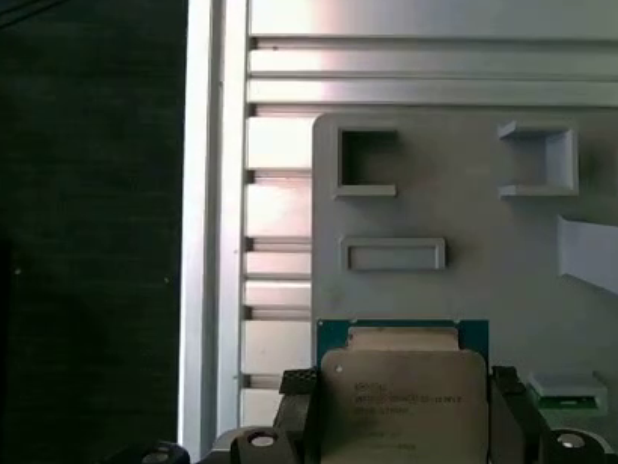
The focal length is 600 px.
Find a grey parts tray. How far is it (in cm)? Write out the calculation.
Location: (440, 207)
Edge pixels: (525, 373), (527, 116)
Size in the image = sqrt((527 - 525)**2 + (373 - 116)**2) = 257 px
True size ~ 14.7 cm
Depth = focal length * true size / size in the image = 600 * 14.7 / 257 = 34.3 cm
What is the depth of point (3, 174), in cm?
119.7
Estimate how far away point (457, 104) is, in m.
0.354
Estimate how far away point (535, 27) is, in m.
0.355
